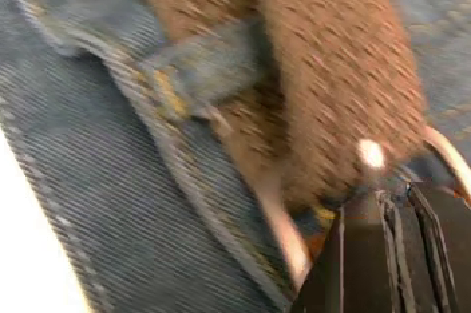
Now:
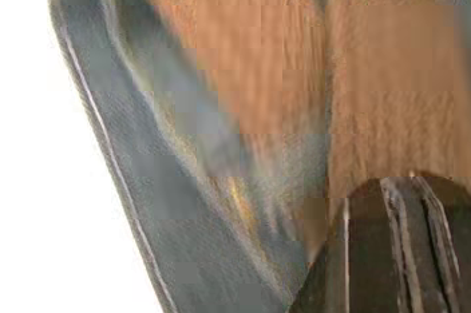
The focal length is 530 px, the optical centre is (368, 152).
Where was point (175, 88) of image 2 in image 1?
out of view
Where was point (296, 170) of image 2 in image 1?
[223, 58]
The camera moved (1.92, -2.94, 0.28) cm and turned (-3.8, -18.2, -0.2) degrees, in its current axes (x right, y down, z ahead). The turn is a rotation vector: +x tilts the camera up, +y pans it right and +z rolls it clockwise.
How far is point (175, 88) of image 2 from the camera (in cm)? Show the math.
Match in image 1: out of view, so can't triangulate
Depth by eye: about 12.7 cm
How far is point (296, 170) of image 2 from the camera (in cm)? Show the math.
Match in image 1: (223, 58)
Lens distortion: small
With the camera's turn undone = (223, 58) rotated by (3.8, 18.2, 0.2) degrees = (394, 25)
Shift in y = 25 - 170 = -145 px
Pixels from centre = 25 - 152 = -127 px
Depth = (focal length * move down - pixels from centre * move ahead) / shift = (530 * (-2.94) - (-127) * 0.28) / (-145) = (-1558.2 - (-35.56)) / (-145) = -1522.64 / (-145) = 10.5 cm
